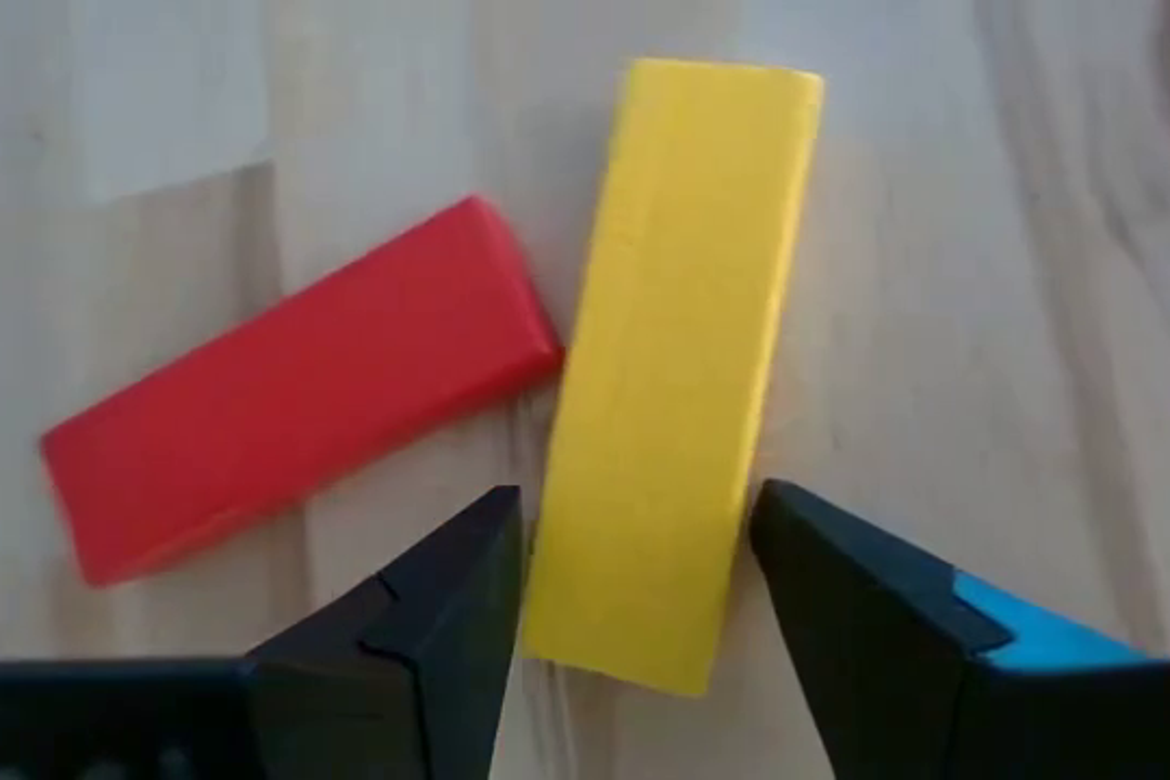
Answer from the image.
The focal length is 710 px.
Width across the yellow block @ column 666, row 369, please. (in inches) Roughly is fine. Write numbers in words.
one inch
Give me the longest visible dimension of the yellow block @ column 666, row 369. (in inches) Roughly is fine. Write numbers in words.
four inches
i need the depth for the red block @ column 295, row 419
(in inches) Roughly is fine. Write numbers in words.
four inches
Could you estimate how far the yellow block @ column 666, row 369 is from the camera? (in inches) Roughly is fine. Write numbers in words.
four inches
